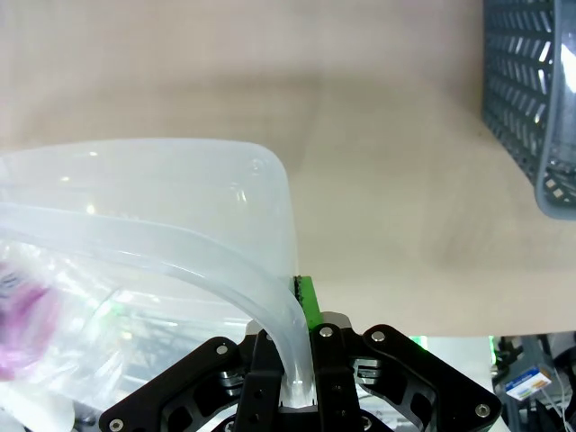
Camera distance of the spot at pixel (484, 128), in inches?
9.4

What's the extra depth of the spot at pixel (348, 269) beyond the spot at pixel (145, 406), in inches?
10.8

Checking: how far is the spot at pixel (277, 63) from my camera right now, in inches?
9.6

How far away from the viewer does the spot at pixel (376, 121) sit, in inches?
10.1

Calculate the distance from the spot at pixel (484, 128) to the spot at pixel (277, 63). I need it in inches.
7.3

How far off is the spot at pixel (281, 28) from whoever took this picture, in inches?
9.0

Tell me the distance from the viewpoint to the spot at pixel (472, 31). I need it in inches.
7.8

